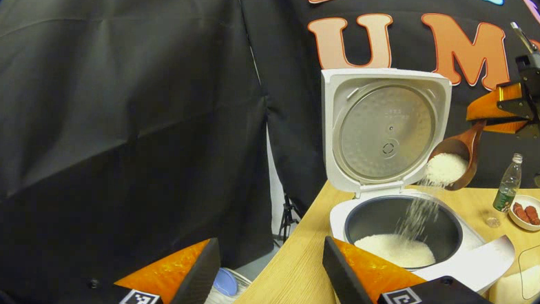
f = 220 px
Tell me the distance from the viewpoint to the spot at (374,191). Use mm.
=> 396 mm or so.
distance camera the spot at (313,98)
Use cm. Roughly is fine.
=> 92 cm.
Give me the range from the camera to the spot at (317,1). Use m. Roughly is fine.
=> Close to 0.70 m.
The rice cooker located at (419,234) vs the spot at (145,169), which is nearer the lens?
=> It's the rice cooker located at (419,234).
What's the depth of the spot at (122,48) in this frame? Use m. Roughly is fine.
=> Approximately 0.42 m.
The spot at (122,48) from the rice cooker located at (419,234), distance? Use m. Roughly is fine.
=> They're about 0.85 m apart.
